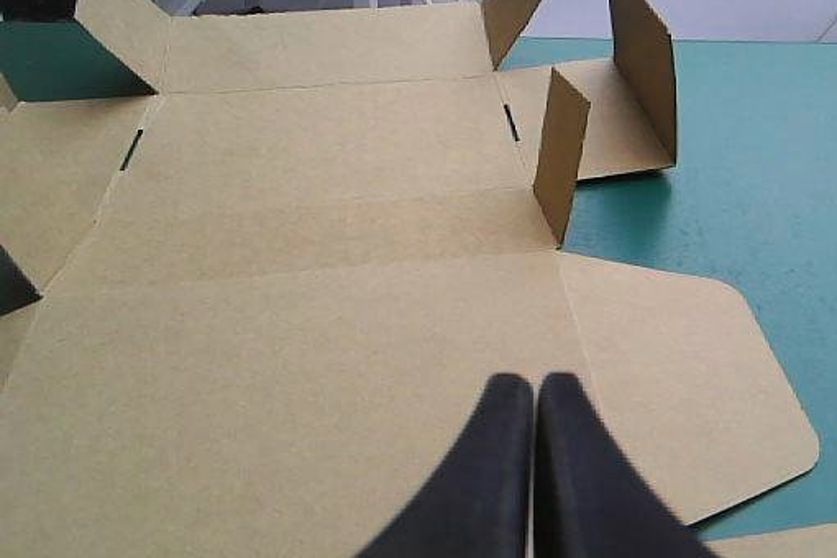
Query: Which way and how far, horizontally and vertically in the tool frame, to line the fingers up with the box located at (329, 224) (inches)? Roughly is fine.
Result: left by 5 in; down by 4 in
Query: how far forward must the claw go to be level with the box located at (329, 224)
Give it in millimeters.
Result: 377 mm
